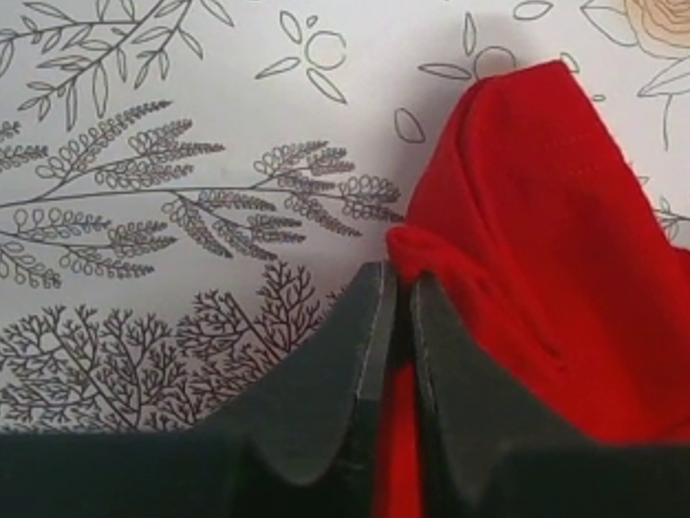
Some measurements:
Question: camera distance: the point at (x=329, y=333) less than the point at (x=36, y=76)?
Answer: yes

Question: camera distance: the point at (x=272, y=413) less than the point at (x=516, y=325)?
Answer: yes

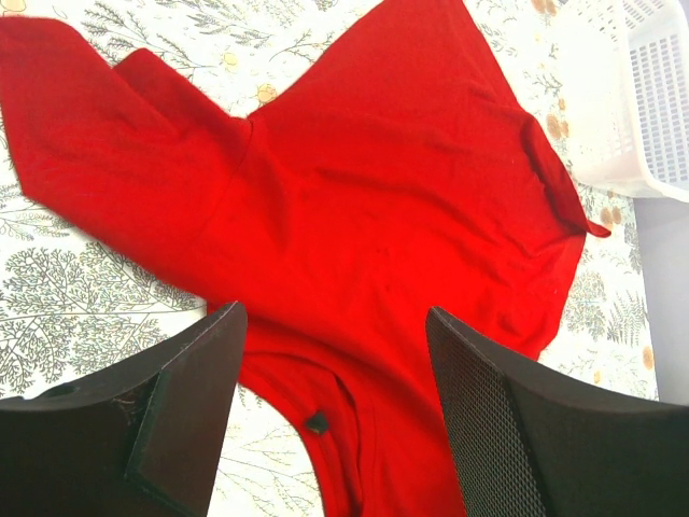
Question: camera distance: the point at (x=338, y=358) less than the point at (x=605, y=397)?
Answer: no

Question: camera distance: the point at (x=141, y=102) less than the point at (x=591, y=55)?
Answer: yes

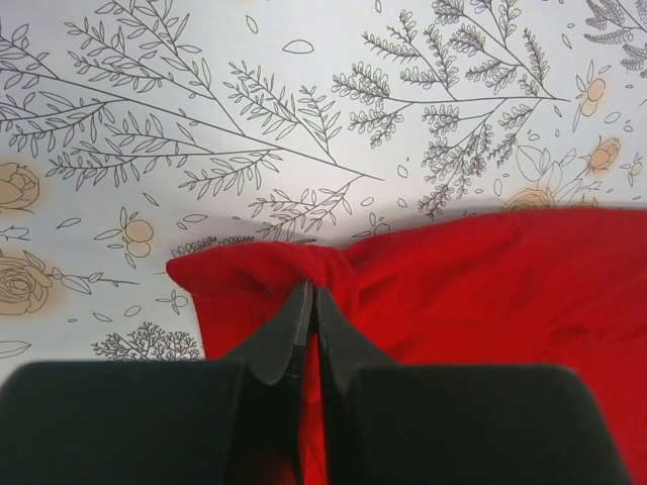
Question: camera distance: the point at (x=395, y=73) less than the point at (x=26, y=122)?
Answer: no

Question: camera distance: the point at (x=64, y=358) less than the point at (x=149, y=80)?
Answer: no

